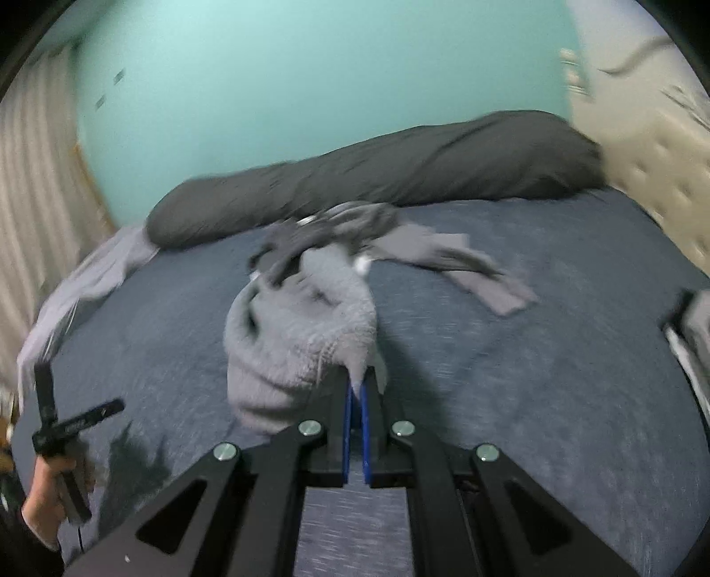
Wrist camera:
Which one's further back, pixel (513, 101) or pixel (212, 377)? pixel (513, 101)
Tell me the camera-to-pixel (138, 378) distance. 384mm
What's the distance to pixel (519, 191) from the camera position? 606mm
